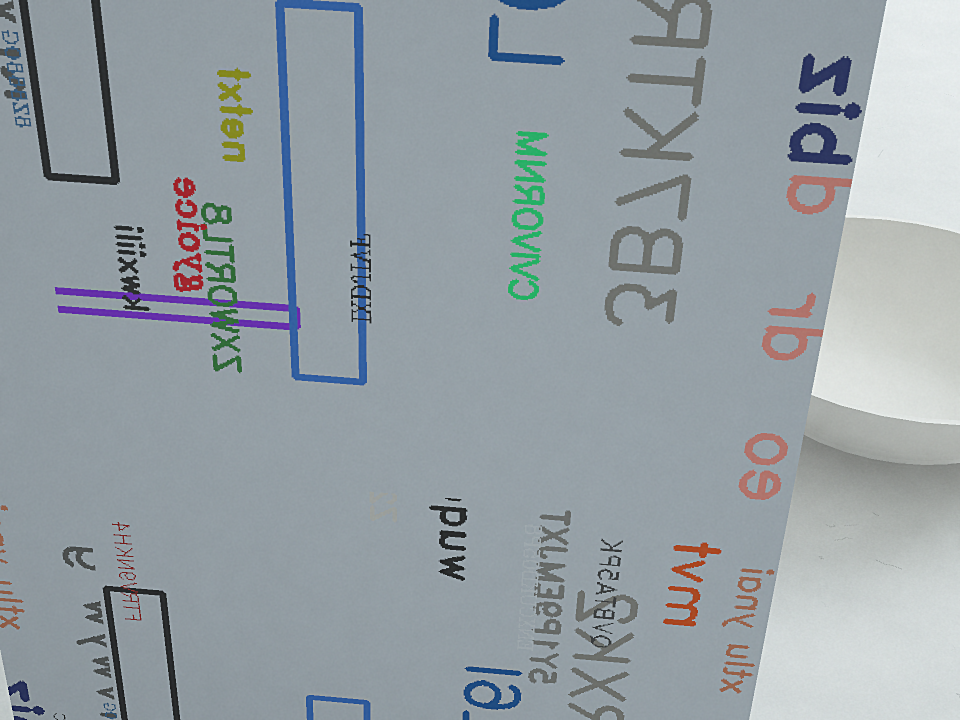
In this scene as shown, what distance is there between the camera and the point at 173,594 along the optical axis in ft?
1.126

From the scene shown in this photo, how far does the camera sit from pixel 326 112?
0.273 metres

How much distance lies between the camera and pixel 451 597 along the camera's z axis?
1.102 feet

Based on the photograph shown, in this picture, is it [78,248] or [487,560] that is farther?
[487,560]

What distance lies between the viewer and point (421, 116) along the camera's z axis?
271 millimetres

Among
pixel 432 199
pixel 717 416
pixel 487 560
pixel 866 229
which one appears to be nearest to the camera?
pixel 432 199

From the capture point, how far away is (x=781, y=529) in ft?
1.038

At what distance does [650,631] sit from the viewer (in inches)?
13.22

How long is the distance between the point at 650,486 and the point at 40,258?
0.459 ft

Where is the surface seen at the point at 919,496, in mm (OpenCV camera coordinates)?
(174, 54, 561)

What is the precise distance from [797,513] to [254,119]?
0.338 meters

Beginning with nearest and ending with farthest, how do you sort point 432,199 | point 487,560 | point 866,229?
1. point 432,199
2. point 487,560
3. point 866,229

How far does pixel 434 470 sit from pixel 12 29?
0.127 m

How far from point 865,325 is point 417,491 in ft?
1.279

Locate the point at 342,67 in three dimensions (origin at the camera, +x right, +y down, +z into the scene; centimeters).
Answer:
(-2.6, -5.5, 26.8)

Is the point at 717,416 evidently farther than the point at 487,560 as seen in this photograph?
No

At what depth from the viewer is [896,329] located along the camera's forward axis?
2.143ft

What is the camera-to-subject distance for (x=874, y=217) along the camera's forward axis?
66.1 centimetres

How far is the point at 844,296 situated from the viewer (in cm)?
66.0

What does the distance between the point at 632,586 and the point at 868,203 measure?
20.14 inches

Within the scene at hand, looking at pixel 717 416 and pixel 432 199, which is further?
pixel 717 416

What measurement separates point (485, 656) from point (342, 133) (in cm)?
13.9

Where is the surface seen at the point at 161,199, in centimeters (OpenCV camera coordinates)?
(-6.4, -3.2, 28.6)
